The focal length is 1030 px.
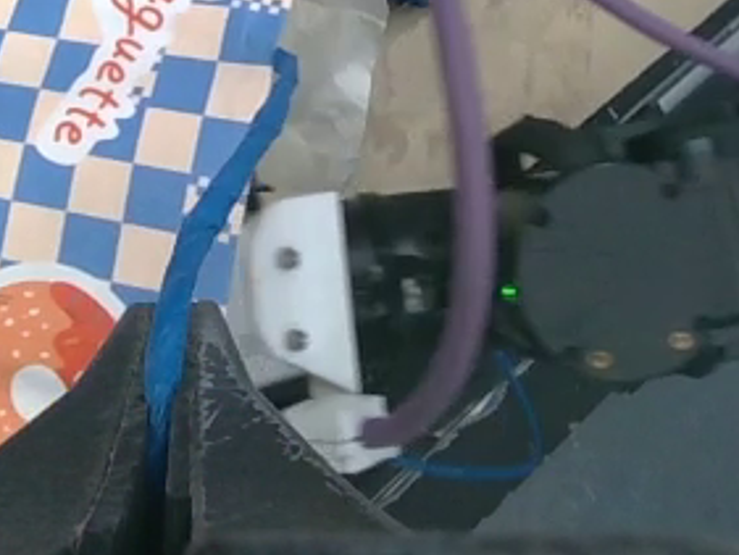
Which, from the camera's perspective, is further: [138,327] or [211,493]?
[138,327]

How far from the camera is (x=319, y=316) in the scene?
0.821 feet

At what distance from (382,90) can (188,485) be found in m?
0.50

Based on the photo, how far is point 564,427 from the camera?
2.007 feet

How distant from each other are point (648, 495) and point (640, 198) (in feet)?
1.34

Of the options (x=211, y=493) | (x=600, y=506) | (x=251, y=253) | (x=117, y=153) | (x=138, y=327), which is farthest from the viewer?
(x=600, y=506)

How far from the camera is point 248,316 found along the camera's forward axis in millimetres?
243

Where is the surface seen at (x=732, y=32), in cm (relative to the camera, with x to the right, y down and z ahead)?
(24.2, -16.5, 70.8)

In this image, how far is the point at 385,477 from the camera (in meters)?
0.55

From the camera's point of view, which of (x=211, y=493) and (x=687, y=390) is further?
(x=687, y=390)

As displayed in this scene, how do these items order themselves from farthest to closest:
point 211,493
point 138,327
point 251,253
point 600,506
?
point 600,506
point 251,253
point 138,327
point 211,493

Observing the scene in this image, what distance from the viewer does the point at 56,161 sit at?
0.21m

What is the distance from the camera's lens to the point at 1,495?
7.9 centimetres

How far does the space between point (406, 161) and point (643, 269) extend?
0.31 metres

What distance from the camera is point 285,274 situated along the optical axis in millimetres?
246

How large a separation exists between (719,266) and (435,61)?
33.6 centimetres

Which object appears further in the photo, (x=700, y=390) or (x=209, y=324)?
(x=700, y=390)

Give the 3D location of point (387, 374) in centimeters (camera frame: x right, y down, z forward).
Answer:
(0.4, 2.4, 26.8)

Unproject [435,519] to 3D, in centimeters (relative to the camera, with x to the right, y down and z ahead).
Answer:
(3.2, 12.5, 56.6)

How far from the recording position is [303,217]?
0.814ft

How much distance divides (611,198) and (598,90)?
1.308 feet

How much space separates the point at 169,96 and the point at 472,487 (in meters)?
0.41

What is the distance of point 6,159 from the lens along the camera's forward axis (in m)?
0.21
